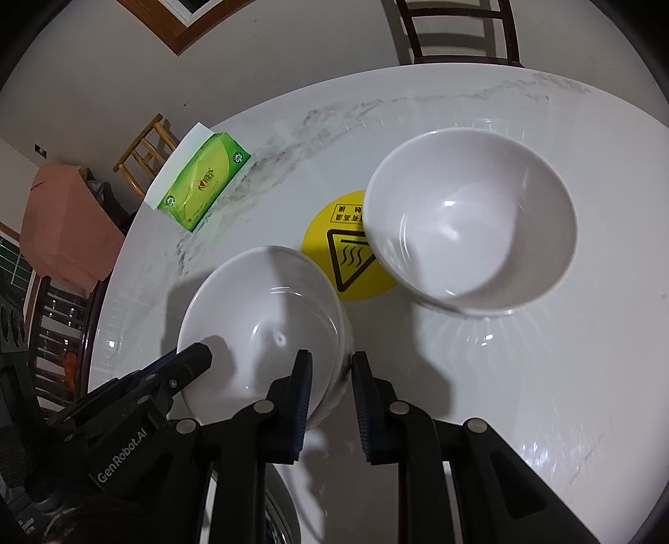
[INFO] proximity winner the point at (300, 143) vs the point at (465, 367): point at (465, 367)
[INFO] which farther the point at (407, 280) vs the point at (399, 310): point at (399, 310)
[INFO] further back: the point at (464, 432) or the point at (299, 155): point at (299, 155)
